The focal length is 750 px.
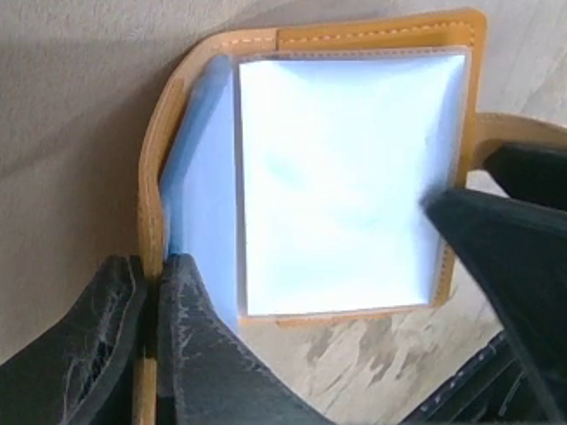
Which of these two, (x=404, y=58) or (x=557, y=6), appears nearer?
(x=404, y=58)

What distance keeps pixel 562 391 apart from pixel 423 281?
4.8 cm

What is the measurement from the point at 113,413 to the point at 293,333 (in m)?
0.212

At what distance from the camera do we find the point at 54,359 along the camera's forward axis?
8.8cm

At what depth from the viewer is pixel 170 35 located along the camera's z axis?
17.9cm

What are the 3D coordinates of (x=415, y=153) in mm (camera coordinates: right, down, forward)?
(36, -17, 212)

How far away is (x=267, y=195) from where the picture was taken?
0.211m

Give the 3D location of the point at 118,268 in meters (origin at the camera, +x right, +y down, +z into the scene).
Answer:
(-0.029, 0.010, 0.129)

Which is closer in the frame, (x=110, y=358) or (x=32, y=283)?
(x=110, y=358)

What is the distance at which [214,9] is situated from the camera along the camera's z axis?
0.613 ft

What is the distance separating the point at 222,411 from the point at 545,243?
0.145 meters

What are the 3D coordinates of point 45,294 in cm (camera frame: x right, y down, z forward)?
(-6.0, 2.0, 18.4)

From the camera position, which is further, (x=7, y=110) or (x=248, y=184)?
(x=248, y=184)

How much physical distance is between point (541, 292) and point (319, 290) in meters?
0.061

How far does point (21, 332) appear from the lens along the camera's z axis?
0.598 feet

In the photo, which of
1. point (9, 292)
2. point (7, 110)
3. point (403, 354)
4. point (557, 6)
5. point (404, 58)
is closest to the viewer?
point (7, 110)

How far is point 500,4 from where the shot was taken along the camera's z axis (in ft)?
1.013

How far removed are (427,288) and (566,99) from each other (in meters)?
0.220

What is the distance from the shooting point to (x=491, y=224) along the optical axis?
209mm

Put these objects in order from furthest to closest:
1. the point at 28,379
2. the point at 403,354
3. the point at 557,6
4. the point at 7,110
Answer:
the point at 403,354, the point at 557,6, the point at 7,110, the point at 28,379

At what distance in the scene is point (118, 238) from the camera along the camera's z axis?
196 mm

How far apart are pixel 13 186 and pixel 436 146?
115 mm

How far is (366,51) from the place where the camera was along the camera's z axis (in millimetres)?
200
